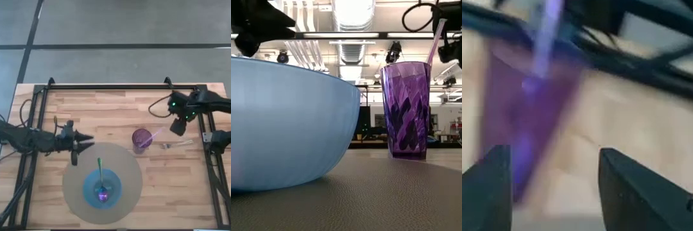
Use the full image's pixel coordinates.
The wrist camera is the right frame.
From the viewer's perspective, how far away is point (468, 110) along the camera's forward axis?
1.571ft

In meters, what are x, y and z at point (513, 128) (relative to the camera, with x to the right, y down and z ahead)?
(-0.052, 0.011, 0.310)

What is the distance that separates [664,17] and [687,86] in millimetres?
297

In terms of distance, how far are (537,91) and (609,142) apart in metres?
0.243

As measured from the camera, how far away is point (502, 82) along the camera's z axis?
0.948 feet

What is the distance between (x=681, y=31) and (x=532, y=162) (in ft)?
2.286

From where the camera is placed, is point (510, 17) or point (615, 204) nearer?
point (615, 204)

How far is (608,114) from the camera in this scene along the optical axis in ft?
1.876

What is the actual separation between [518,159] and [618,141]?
0.215 meters

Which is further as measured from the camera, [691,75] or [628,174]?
[691,75]

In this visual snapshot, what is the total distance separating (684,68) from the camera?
761mm

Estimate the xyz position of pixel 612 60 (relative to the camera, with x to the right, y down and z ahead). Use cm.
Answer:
(5.7, -9.5, 67.4)

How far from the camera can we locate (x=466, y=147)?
1.387 feet

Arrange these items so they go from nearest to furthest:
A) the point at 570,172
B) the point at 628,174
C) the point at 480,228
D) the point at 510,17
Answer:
the point at 480,228 → the point at 628,174 → the point at 570,172 → the point at 510,17

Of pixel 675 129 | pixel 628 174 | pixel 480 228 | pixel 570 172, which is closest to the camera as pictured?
pixel 480 228

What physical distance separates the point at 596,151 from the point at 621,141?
49 millimetres

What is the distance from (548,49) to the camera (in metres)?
0.339

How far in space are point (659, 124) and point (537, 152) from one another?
0.959 feet

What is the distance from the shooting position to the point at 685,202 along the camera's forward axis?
0.077 metres

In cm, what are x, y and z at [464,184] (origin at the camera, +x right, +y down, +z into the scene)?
(-2.3, 1.4, 7.8)

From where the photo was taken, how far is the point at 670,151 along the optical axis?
21.36 inches

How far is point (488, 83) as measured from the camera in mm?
300
